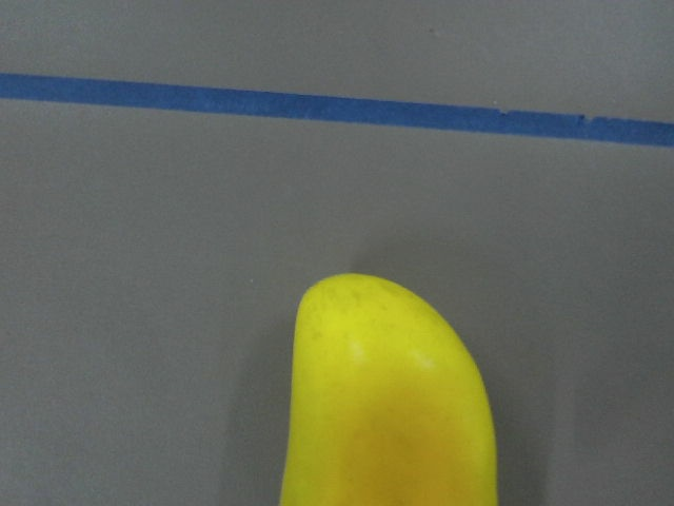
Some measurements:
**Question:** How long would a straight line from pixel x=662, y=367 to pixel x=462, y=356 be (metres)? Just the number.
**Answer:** 0.094

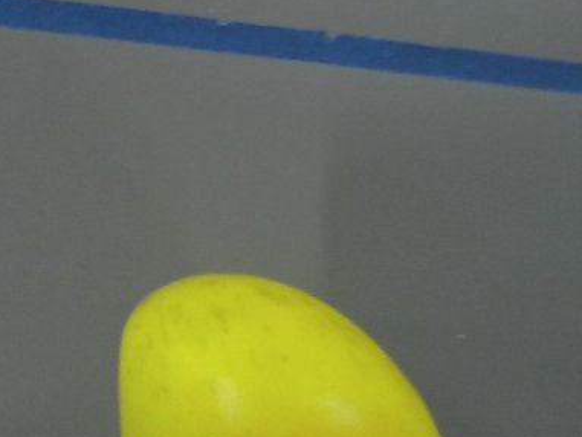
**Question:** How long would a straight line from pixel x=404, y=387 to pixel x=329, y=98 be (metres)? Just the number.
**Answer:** 0.093

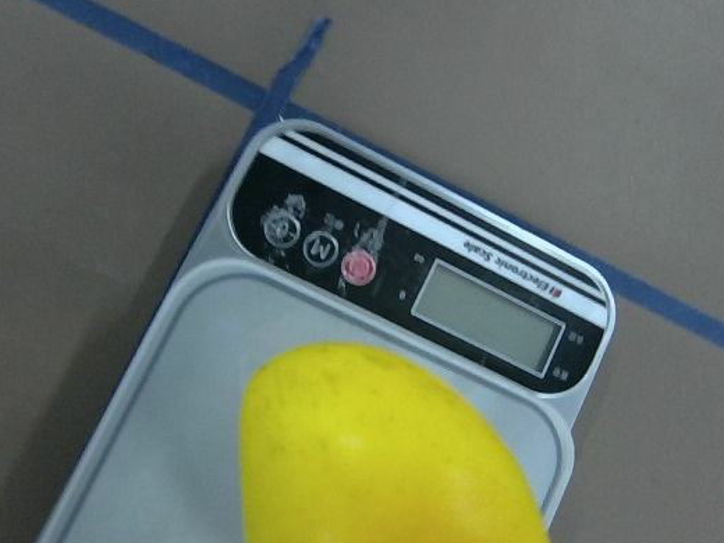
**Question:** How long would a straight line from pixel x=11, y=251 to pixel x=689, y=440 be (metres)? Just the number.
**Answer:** 0.275

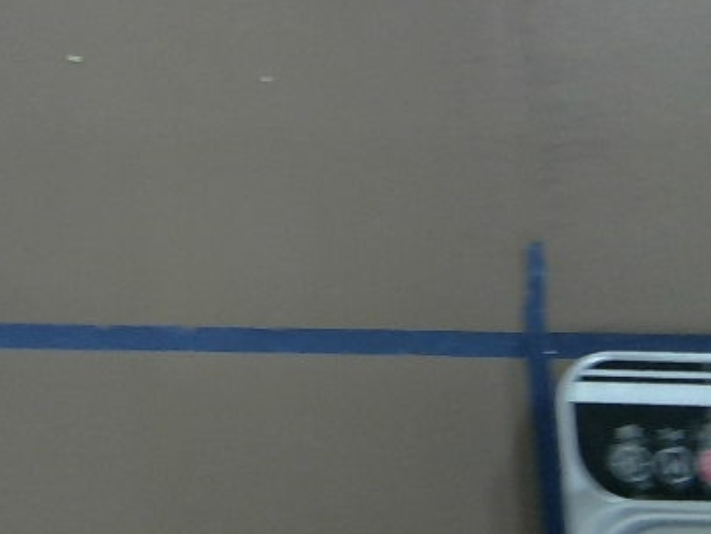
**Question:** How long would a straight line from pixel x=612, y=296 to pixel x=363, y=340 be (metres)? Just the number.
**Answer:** 0.100

